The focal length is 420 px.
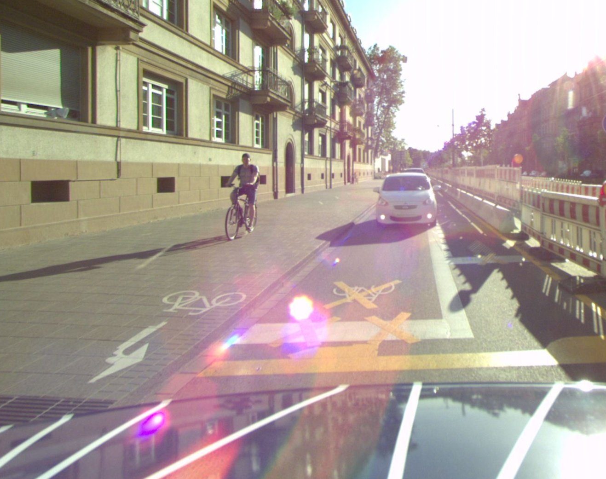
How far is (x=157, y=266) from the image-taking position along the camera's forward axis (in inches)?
312

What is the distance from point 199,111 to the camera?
14360 millimetres

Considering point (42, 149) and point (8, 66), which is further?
point (42, 149)

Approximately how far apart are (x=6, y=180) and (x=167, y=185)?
483 centimetres

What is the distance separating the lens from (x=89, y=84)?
10.2 meters

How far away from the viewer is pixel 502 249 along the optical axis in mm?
7699

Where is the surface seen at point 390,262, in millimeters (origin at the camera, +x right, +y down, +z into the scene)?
(1627, 426, 7625)

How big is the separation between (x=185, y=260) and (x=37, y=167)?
3.45 metres

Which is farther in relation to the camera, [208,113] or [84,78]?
[208,113]

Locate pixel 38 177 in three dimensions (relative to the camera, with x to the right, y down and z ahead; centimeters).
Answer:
(-467, -125, 935)

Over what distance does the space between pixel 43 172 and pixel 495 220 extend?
9.66 m

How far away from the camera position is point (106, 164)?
35.8 feet

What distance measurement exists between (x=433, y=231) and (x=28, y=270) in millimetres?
7982

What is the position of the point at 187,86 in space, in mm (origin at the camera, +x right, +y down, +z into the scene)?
(-3321, -4658, 13552)

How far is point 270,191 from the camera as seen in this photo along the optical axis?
2066 centimetres

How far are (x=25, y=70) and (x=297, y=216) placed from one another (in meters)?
7.75

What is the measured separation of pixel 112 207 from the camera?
11.2 metres

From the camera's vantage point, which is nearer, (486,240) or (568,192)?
(486,240)

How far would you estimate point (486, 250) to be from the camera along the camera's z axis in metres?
7.71

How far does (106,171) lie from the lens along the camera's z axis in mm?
10905

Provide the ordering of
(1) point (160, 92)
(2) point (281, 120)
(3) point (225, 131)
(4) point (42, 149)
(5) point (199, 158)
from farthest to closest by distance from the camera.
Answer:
(2) point (281, 120), (3) point (225, 131), (5) point (199, 158), (1) point (160, 92), (4) point (42, 149)

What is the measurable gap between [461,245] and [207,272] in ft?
16.0

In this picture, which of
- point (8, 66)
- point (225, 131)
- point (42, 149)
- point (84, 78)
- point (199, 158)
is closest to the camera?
point (8, 66)
